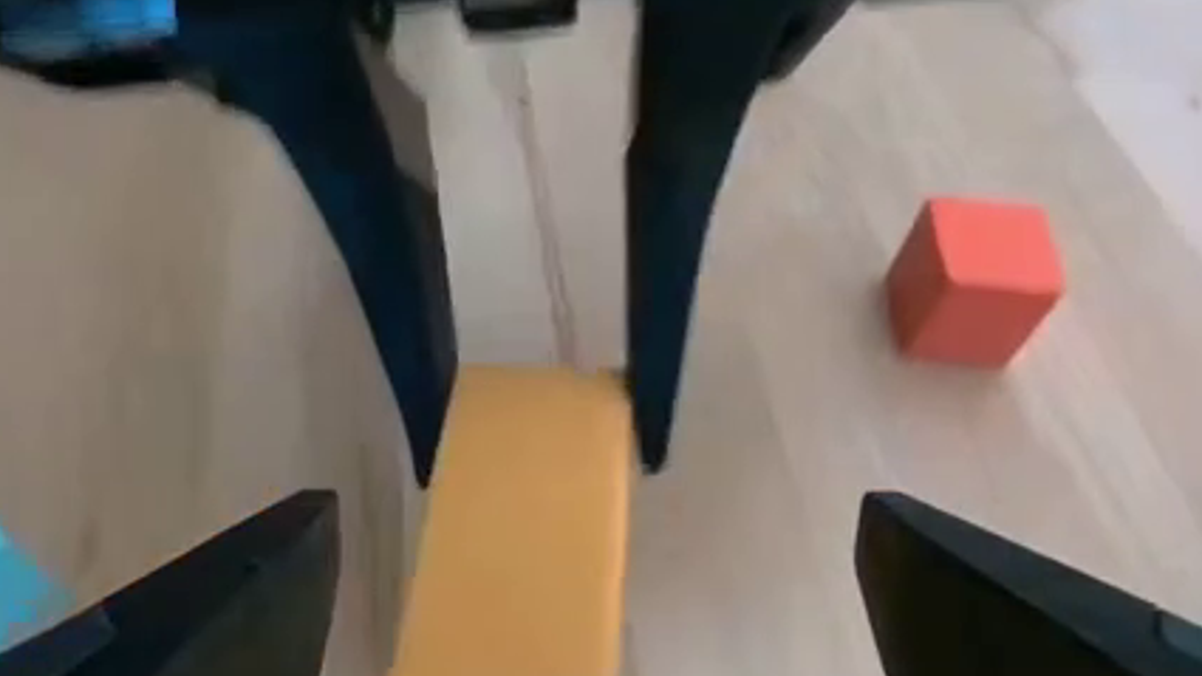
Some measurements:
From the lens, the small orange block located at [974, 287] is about 220 mm away.
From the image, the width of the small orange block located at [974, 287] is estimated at 41 mm.
